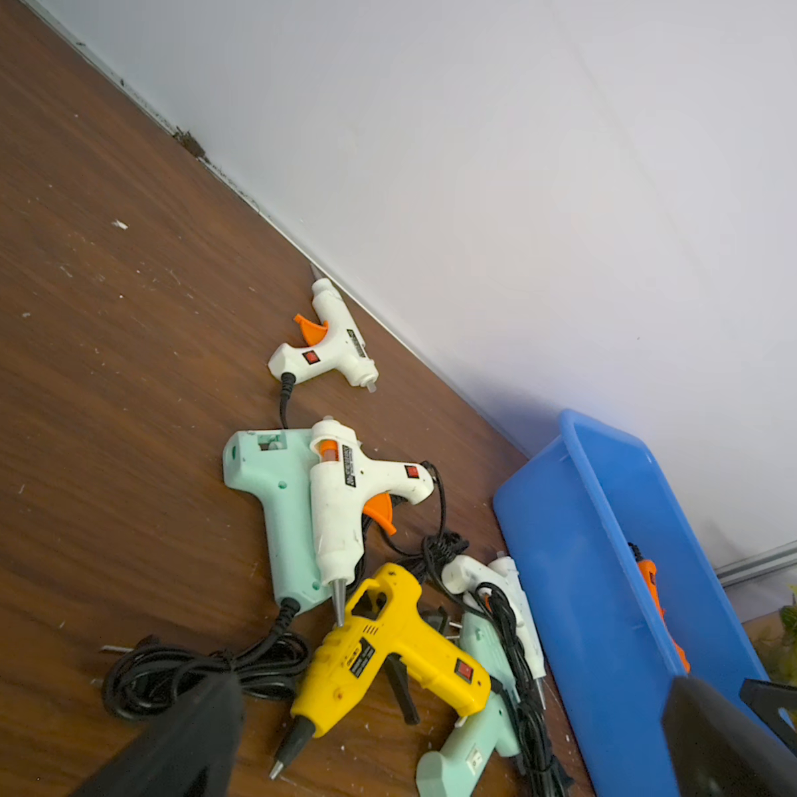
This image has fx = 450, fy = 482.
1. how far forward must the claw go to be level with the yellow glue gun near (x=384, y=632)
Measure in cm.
13.4 cm
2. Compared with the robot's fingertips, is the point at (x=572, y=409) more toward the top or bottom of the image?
top
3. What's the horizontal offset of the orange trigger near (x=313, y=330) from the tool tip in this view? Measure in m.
0.118 m left
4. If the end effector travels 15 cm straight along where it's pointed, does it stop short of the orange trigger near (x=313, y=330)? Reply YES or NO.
YES
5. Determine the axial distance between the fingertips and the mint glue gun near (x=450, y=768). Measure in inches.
3.8 in
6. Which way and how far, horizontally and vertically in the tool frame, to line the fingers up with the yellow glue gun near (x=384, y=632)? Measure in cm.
3.7 cm left / 14.4 cm down
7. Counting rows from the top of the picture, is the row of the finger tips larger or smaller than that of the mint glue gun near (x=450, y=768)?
smaller
